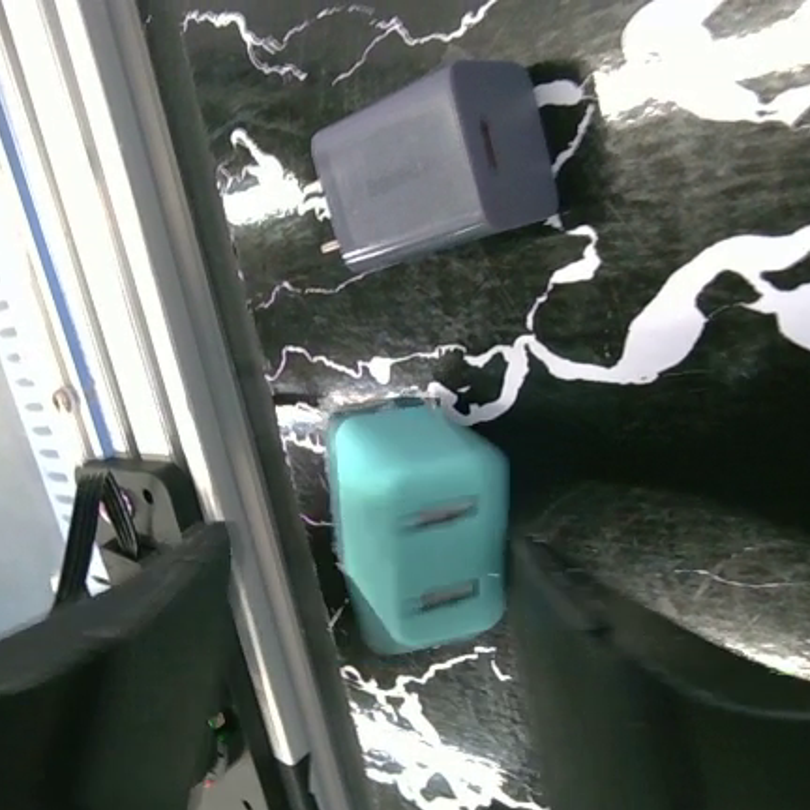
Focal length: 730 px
1. How wide is the grey plug @ (432, 164) where the fingers would close on it in cm? Tell me briefly.
That'd be about 2.7 cm.
2. Can you see whether the teal plug @ (419, 531) or the aluminium rail @ (130, 284) is farther from the camera? Tell me briefly.
The aluminium rail is farther.
3. how far is it the teal plug @ (419, 531) to the grey plug @ (432, 164)
[cm] Tell me briefly.
Roughly 6.7 cm in a straight line.
